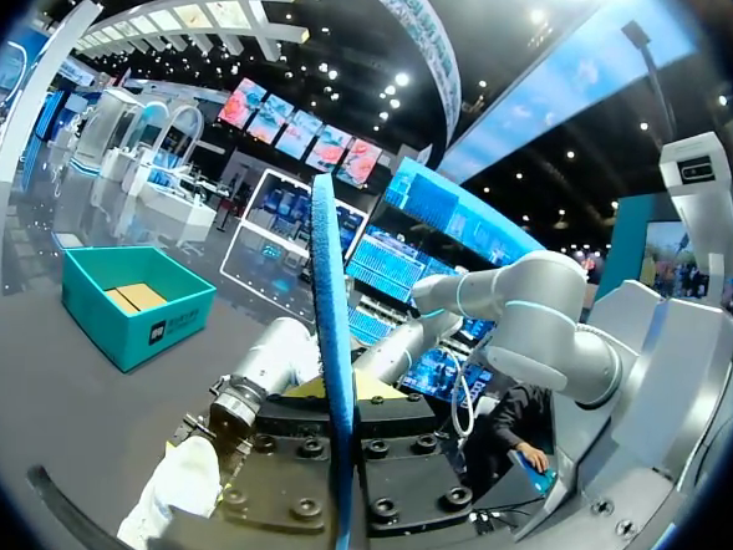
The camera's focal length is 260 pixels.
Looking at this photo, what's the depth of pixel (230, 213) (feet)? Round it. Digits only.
19
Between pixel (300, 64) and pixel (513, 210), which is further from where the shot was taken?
pixel (513, 210)
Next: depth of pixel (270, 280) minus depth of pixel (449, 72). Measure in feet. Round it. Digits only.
5
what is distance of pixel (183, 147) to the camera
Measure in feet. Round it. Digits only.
14
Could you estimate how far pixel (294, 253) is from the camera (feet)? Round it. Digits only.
19
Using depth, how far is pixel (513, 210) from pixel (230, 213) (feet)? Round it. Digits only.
25
